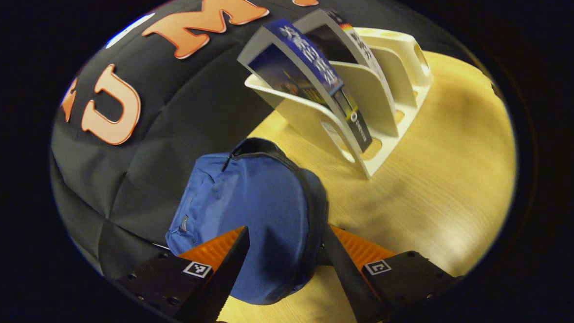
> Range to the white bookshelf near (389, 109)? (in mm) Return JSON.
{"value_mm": 180}
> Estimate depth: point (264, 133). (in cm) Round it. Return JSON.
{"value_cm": 52}
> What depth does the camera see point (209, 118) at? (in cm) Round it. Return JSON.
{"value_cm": 49}
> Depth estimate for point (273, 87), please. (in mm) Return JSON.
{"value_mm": 275}
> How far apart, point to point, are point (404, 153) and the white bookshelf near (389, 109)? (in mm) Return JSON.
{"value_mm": 82}
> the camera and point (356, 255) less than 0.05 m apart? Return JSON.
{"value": false}
